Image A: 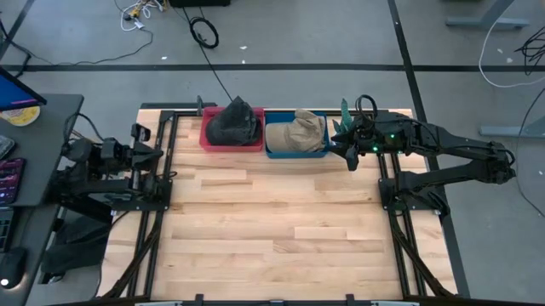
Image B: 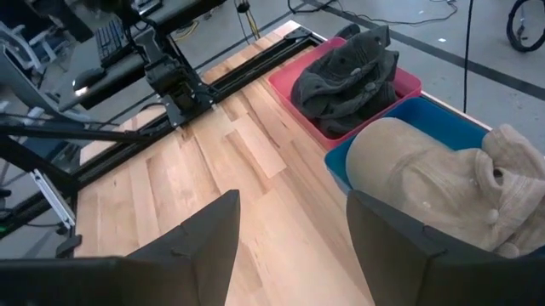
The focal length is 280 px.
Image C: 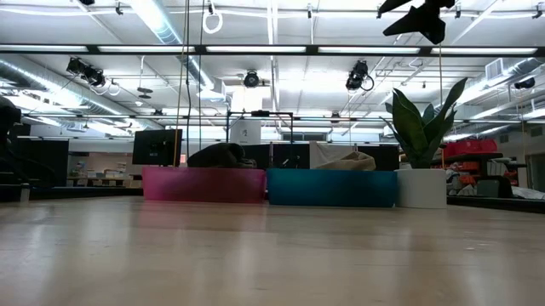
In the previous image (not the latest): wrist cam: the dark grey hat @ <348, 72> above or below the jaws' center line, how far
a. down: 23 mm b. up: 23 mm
b.
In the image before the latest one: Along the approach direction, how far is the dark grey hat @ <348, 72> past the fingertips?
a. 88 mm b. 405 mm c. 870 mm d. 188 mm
b.
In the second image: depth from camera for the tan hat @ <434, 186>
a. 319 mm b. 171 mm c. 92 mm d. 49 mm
a.
